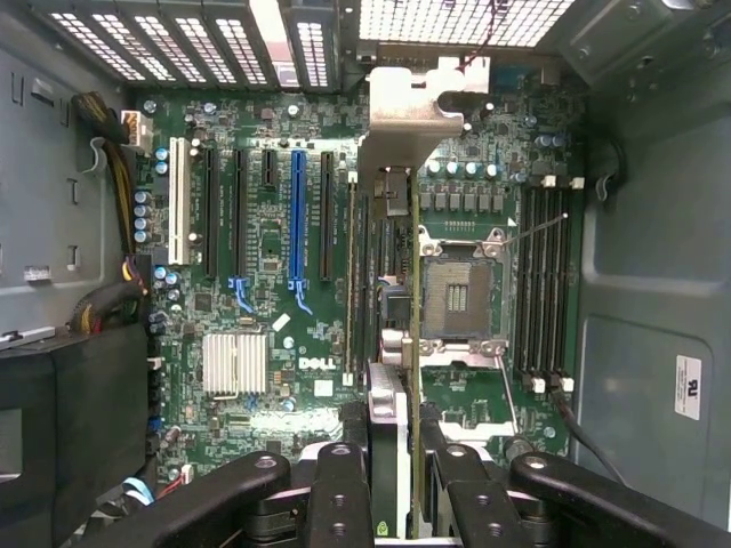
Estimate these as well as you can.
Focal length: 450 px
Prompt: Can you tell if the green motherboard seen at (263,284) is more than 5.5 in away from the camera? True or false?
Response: true

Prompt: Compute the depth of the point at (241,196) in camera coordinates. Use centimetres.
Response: Its depth is about 31.7 cm.

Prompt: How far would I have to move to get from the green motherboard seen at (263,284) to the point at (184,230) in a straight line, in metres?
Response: It's about 0.065 m.

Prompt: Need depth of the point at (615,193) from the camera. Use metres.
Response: Maybe 0.296 m.

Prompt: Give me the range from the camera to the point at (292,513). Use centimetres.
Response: Estimated at 9.5 cm.

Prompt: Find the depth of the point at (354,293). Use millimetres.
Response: The point at (354,293) sits about 321 mm away.

